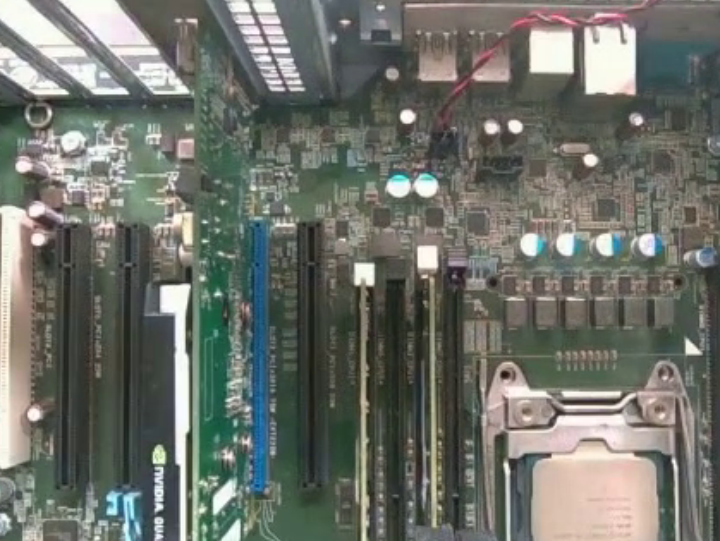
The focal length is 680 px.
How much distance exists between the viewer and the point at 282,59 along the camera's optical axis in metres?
0.20

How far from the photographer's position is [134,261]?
0.24 m

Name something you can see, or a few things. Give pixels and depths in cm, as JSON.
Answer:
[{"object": "motherboard", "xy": [330, 169], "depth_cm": 24.3}, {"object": "black graphics card", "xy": [165, 462], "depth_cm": 16.8}, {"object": "processor socket", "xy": [586, 514], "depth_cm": 22.2}]

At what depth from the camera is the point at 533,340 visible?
233 millimetres

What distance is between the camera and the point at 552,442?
0.738ft

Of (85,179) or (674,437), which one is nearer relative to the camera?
(674,437)

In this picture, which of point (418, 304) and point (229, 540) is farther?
point (418, 304)

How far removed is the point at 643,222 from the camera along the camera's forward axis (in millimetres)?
236

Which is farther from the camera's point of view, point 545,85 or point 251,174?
point 251,174

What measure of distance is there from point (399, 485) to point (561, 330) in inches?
3.04

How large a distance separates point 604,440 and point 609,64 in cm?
12.4

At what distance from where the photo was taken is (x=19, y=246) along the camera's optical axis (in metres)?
0.23

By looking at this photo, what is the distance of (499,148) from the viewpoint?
0.788 ft

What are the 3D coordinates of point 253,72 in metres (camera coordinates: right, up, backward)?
(-0.032, 0.061, -0.215)

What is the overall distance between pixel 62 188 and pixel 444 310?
0.14 meters

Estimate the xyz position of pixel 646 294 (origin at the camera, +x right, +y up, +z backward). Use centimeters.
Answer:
(10.1, -0.8, -23.3)

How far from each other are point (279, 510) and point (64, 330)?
3.74 inches

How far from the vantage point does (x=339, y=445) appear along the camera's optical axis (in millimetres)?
234
